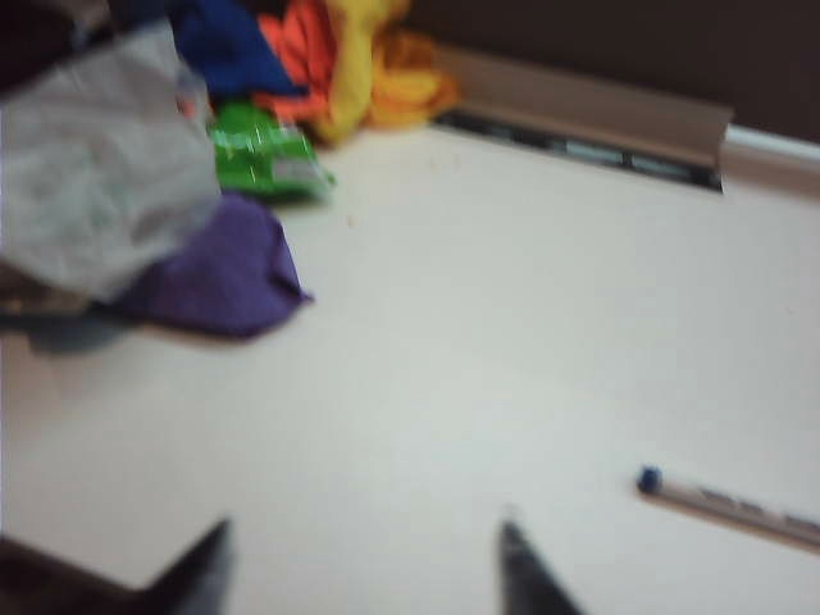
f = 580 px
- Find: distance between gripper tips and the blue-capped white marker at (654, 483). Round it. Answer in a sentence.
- The blue-capped white marker at (654, 483) is located 31 cm from the end effector's fingertips.
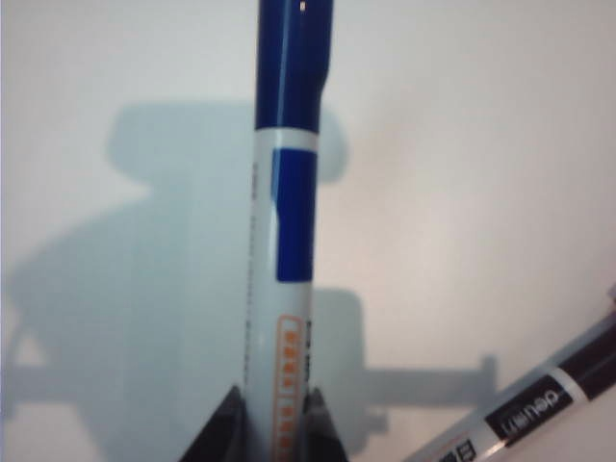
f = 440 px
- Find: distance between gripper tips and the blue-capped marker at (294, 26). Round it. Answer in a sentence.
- The blue-capped marker at (294, 26) is located 8 cm from the end effector's fingertips.
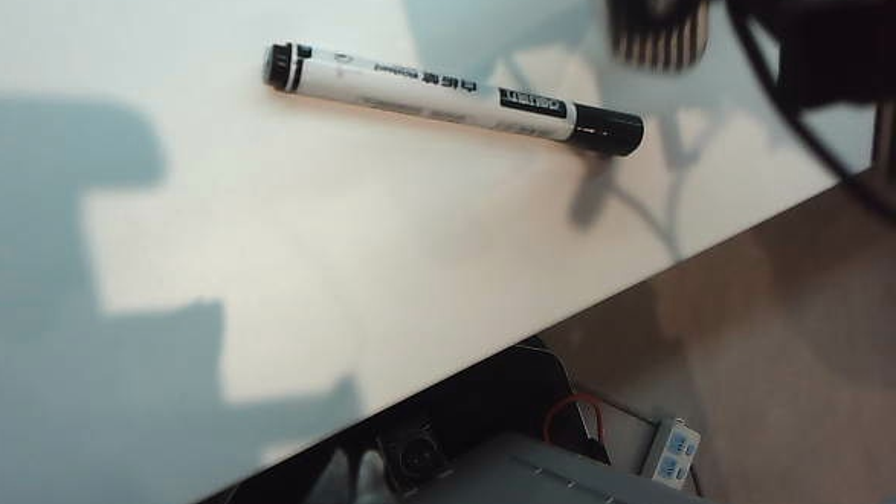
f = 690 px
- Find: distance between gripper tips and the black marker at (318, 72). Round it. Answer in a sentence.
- The black marker at (318, 72) is located 16 cm from the end effector's fingertips.
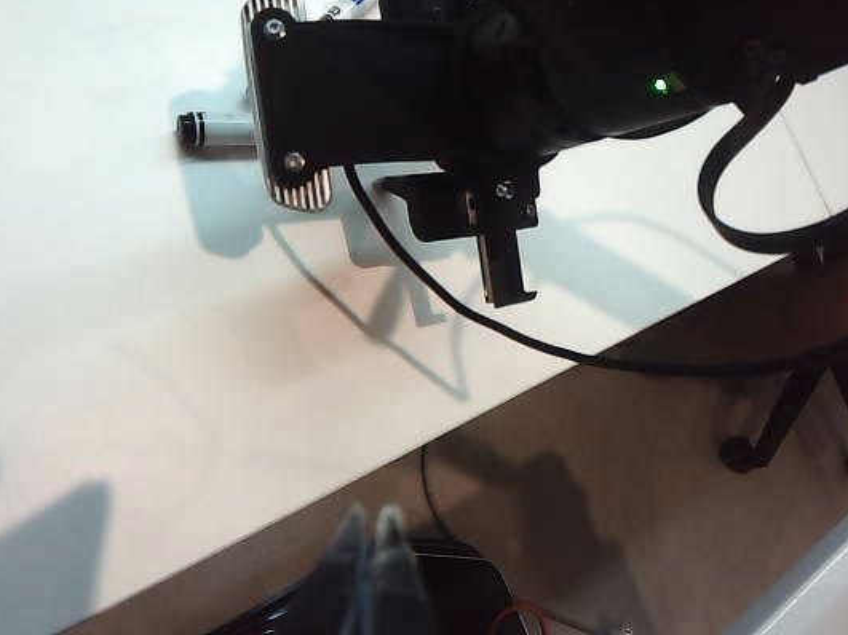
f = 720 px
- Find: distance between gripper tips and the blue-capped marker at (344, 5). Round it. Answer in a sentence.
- The blue-capped marker at (344, 5) is located 34 cm from the end effector's fingertips.
